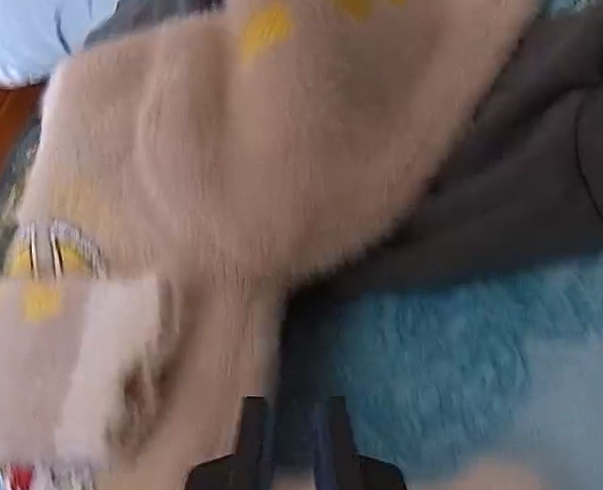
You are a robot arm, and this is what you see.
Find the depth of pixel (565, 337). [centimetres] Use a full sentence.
Pixel (565, 337) lies at roughly 16.6 centimetres from the camera.
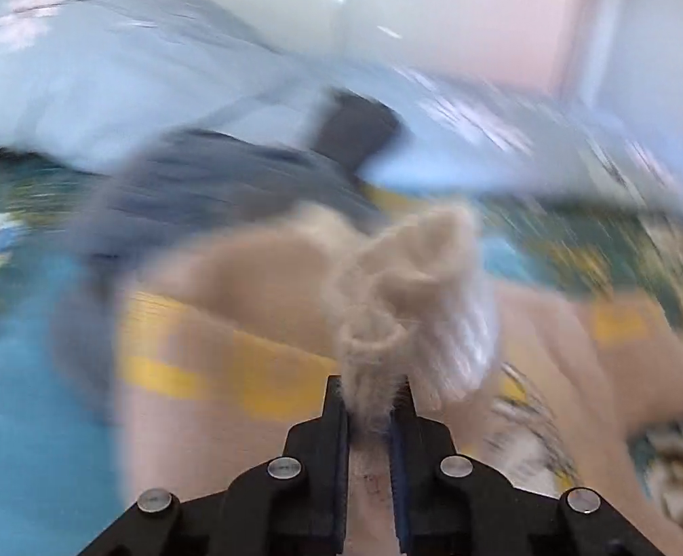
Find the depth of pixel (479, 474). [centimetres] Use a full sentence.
Pixel (479, 474) lies at roughly 7.0 centimetres from the camera.
